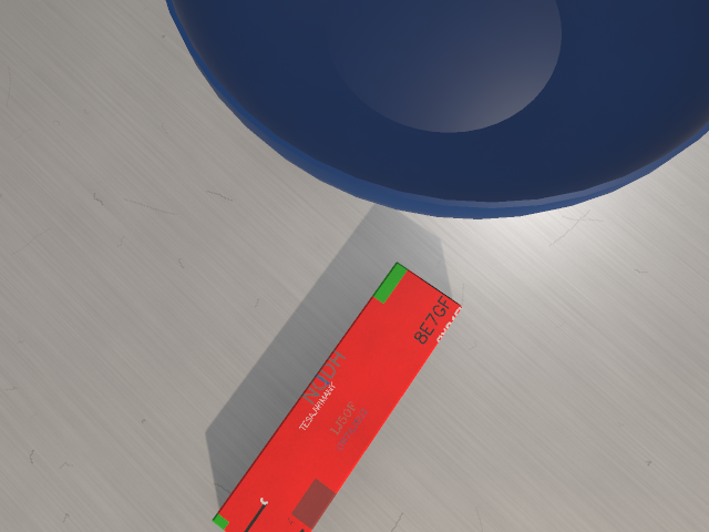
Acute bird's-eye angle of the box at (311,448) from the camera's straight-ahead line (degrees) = 32
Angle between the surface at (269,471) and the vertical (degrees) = 90
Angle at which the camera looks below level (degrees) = 76
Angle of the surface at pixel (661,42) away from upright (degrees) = 48
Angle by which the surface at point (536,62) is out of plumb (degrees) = 90
